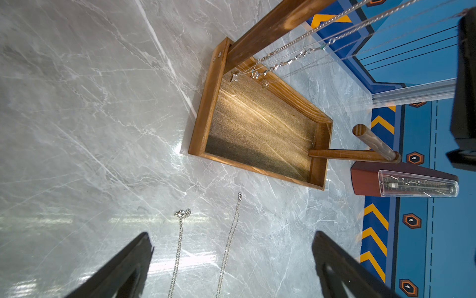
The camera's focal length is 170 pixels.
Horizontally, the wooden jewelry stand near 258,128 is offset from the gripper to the right.
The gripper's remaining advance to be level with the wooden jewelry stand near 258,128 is 21.4 centimetres.
